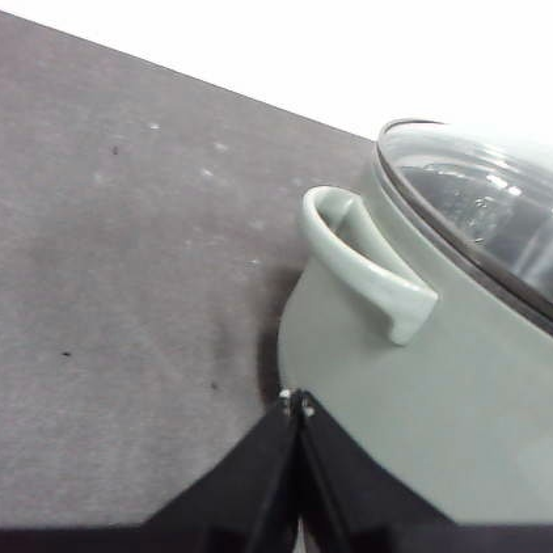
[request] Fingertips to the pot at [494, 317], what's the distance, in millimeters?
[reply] About 92 mm from the pot.
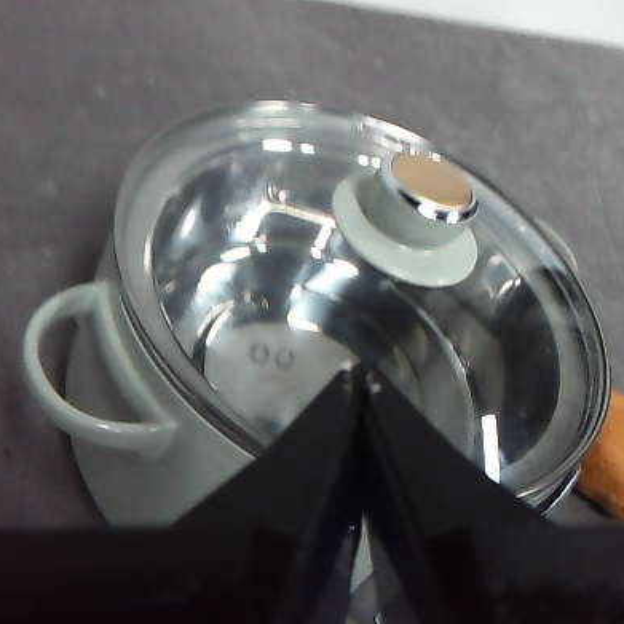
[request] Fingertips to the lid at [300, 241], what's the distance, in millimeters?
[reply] About 299 mm from the lid.
